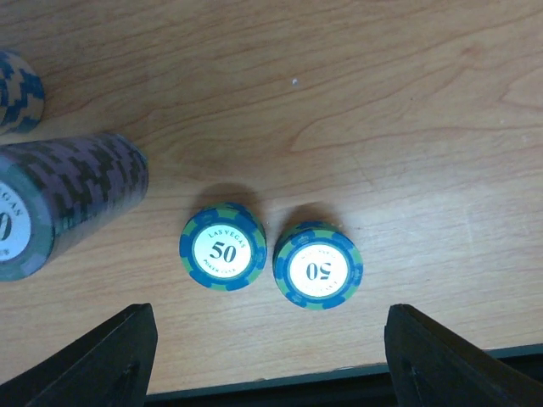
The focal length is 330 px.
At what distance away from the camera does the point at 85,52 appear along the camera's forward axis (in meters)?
0.147

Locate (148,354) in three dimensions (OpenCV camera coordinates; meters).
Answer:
(-0.033, 0.041, 0.090)

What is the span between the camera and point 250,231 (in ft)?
0.482

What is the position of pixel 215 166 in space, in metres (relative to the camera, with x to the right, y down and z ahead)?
(-0.025, -0.018, 0.158)

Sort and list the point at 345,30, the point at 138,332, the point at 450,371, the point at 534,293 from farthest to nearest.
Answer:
1. the point at 534,293
2. the point at 345,30
3. the point at 138,332
4. the point at 450,371

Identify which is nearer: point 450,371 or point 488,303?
point 450,371

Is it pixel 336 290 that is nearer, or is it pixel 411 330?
pixel 411 330

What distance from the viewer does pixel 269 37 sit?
142 millimetres

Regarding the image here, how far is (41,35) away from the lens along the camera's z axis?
146mm

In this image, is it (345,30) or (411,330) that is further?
(345,30)

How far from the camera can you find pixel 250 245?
0.487 feet

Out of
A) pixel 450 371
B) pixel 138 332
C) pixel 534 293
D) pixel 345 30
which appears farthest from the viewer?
pixel 534 293

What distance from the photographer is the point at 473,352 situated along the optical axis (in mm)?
64

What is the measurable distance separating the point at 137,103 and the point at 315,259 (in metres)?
0.108

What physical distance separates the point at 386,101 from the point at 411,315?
0.327ft

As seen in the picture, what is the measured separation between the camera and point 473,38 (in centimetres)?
13.9

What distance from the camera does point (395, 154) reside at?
15.2 cm

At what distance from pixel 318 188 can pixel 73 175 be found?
10.1 centimetres

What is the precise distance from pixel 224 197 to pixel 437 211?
0.337 feet

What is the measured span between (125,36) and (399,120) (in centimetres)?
12.7

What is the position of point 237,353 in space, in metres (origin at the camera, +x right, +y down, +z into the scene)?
(-0.017, 0.082, 0.184)

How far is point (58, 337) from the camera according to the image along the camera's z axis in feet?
0.614
